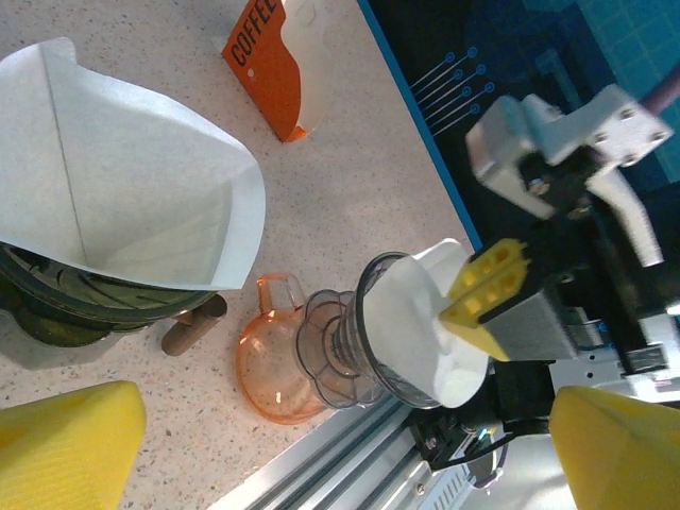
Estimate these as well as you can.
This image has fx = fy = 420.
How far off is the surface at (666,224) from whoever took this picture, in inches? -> 6.8 inches.
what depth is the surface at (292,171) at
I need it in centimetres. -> 49.8 centimetres.
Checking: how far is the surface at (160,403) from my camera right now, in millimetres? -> 307 millimetres.
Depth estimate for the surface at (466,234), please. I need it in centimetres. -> 76.0 centimetres.
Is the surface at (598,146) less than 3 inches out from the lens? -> No.
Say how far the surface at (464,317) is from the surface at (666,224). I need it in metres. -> 0.097 metres.
